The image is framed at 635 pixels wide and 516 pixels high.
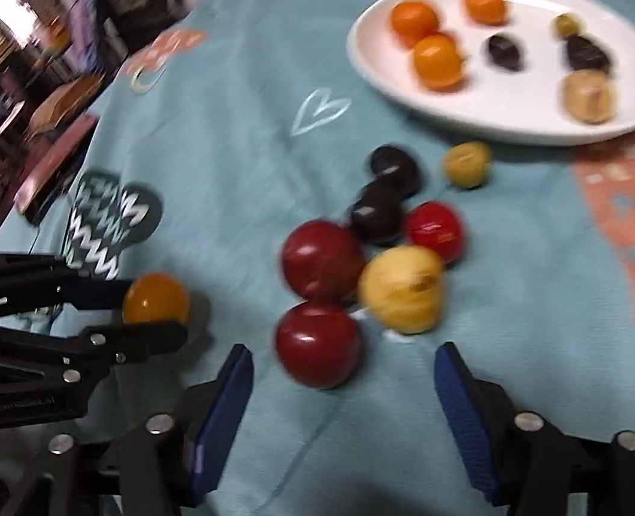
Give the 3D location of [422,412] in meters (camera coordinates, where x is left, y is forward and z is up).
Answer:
(-0.045, 0.148, -0.068)

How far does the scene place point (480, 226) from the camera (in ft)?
0.60

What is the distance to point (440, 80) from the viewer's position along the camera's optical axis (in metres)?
0.22

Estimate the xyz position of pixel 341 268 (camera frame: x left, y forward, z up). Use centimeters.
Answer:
(-1.1, 16.8, -0.5)

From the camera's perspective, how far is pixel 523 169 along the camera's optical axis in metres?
0.19

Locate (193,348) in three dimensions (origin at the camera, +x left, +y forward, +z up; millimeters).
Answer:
(73, 202, -52)

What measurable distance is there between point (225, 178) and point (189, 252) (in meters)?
0.06

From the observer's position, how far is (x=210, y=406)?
0.08 meters

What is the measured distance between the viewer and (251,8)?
1.391 feet

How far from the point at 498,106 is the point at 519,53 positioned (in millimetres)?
54

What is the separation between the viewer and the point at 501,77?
0.23 meters

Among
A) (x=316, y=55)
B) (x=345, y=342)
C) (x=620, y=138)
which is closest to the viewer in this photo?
(x=345, y=342)

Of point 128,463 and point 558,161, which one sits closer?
point 128,463

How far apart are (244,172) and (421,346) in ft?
0.57

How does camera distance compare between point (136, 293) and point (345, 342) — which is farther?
point (136, 293)

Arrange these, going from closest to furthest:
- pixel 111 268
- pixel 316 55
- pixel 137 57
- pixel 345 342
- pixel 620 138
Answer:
pixel 345 342 < pixel 620 138 < pixel 111 268 < pixel 316 55 < pixel 137 57

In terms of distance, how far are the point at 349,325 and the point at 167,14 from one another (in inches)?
65.89

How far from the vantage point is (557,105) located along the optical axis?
19.9 centimetres

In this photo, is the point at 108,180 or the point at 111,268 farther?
the point at 108,180

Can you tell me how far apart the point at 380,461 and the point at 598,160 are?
0.688ft

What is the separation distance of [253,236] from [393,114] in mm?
128

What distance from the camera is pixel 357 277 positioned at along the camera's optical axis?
0.17m

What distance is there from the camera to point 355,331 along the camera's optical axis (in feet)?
0.51
